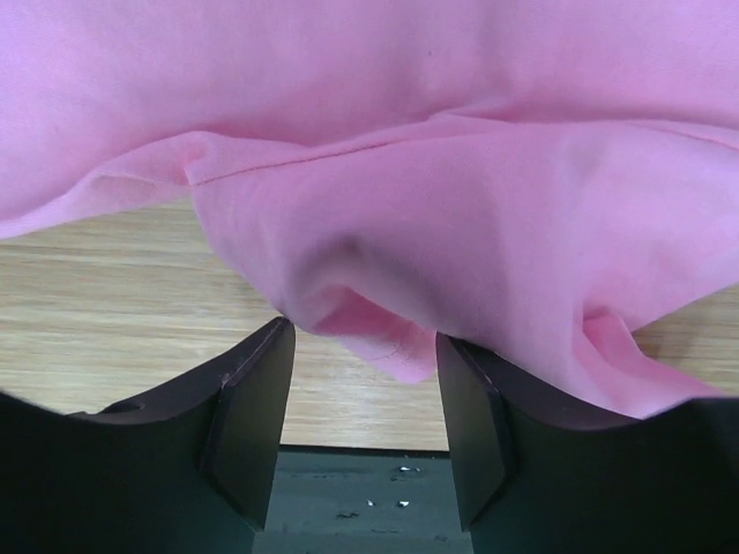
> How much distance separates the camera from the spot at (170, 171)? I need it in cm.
About 13.4 cm
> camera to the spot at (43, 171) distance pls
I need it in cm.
About 14.6 cm
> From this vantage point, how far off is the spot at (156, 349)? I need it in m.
About 0.184 m
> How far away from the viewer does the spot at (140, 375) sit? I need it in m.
About 0.192 m
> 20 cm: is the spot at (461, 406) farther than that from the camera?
No
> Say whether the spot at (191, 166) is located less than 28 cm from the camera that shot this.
Yes
